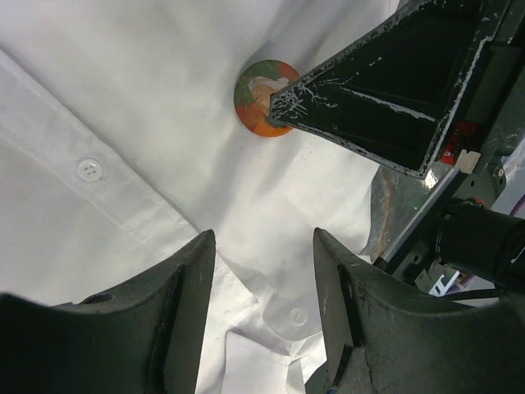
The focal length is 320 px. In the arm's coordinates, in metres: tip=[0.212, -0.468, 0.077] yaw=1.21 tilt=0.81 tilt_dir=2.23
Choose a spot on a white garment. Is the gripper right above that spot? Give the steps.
White garment: pixel (144, 71)
Spot straight below the gripper: (220, 211)
Error right in the image ≈ -0.038 m
Error up in the image ≈ 0.079 m
Image right, in the arm's axes = (cos(yaw), sin(yaw)) = (cos(1.21), sin(1.21)) = (0.353, 0.936)
Image up, in the arm's axes = (-sin(yaw), cos(yaw)) = (-0.936, 0.353)
Move = error right · image right + error up · image up = -0.038 · (0.353, 0.936) + 0.079 · (-0.936, 0.353) = (-0.087, -0.008) m
Goal = tip + move = (0.212, -0.468) + (-0.087, -0.008) = (0.125, -0.476) m
Distance to move = √((-0.087)² + (-0.008)²) = 0.087 m
Lined up (within 0.02 m)? 0.087 ≥ 0.02, so no
